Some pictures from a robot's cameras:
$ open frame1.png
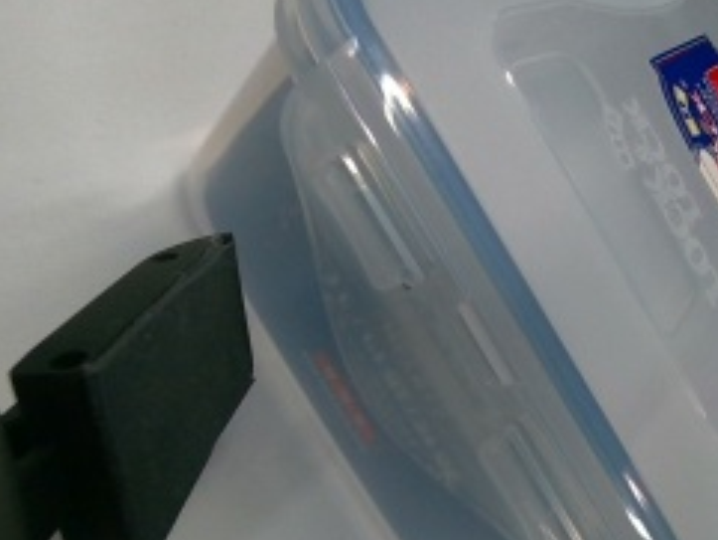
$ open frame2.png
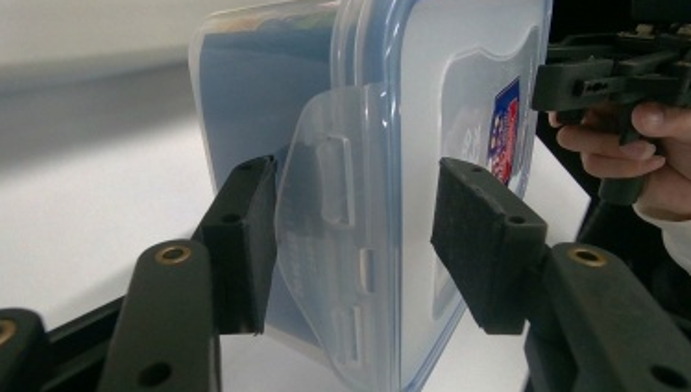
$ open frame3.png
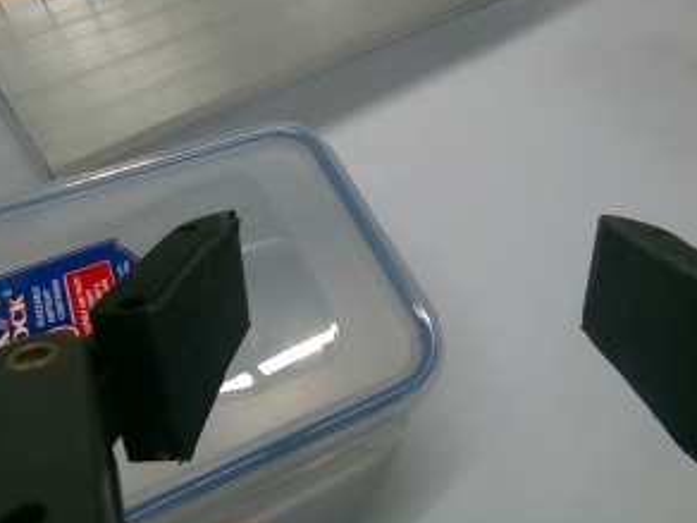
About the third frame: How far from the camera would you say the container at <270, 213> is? 0.182m
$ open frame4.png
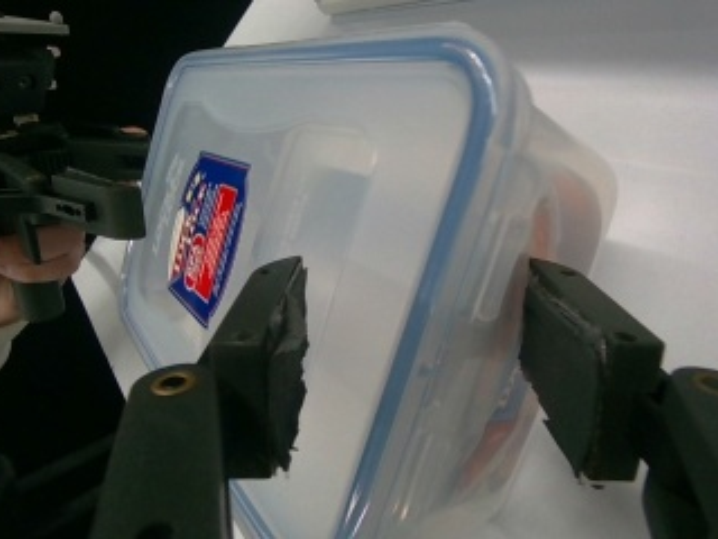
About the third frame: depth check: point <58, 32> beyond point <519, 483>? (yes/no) Yes
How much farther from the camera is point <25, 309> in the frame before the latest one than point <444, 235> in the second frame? 0.044m
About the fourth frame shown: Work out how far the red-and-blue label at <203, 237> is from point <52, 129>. 0.142m
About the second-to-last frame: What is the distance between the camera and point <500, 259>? 0.251m
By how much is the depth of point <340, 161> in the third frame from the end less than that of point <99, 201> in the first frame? 0.029m
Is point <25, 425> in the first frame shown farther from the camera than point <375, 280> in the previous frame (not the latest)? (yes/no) No
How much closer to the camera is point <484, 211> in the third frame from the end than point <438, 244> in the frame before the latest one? 0.167m
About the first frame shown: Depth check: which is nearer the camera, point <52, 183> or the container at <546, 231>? The container at <546, 231>
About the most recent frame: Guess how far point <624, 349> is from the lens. 0.067m
